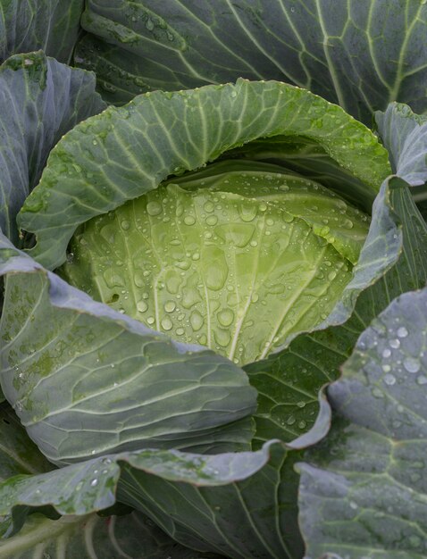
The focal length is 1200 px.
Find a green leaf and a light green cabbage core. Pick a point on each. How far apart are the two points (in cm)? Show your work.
Green leaf: pixel (180, 146), depth ≈ 62.7 cm
Light green cabbage core: pixel (222, 257), depth ≈ 63.5 cm
Difference across the image ≈ 6.2 cm
Depth difference = 63.5 − 62.7 = 0.8 cm
Straight-line distance = √(difference across the image² + depth difference²) = √(6.2² + 0.8²) = 6.3 cm
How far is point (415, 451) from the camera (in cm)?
51.8
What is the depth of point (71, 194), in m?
0.623
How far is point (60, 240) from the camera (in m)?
0.636
